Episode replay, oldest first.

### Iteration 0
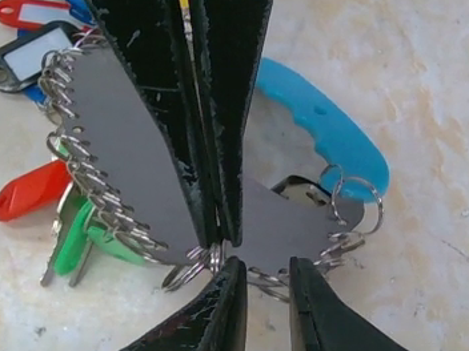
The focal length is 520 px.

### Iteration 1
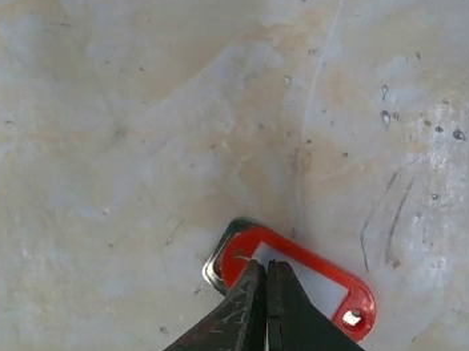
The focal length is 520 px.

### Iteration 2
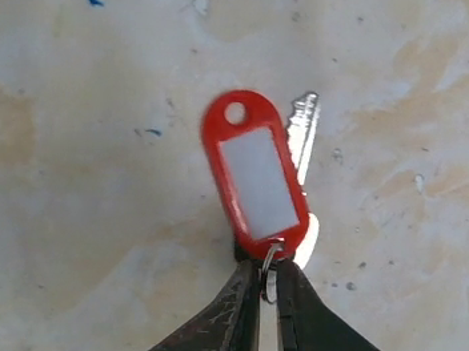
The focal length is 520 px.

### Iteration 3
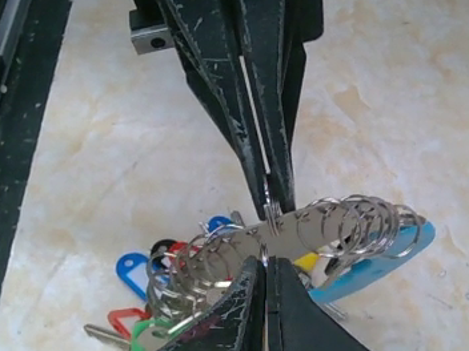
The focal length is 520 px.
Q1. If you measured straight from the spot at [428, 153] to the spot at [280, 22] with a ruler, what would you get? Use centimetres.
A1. Around 30.0 centimetres.

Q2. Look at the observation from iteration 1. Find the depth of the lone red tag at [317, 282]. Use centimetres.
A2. Around 15.1 centimetres.

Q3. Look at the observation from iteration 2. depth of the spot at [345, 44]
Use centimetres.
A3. Around 14.7 centimetres.

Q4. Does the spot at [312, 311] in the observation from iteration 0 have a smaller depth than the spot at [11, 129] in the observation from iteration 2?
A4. Yes.

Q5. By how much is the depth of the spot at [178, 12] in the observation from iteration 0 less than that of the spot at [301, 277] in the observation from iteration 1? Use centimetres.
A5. 4.4 centimetres.

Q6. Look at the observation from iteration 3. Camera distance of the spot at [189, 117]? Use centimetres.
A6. Around 41.7 centimetres.

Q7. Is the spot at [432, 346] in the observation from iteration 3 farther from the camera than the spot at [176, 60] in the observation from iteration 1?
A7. Yes.

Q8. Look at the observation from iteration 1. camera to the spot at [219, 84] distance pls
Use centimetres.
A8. Around 14.8 centimetres.

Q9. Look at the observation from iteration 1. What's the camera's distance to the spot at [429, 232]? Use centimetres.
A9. Around 14.6 centimetres.

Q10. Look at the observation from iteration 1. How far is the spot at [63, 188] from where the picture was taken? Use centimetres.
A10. Around 15.8 centimetres.

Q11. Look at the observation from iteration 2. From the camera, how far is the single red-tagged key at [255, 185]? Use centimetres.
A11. Around 14.7 centimetres.

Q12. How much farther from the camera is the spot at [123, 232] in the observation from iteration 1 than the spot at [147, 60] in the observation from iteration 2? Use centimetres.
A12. 2.2 centimetres.

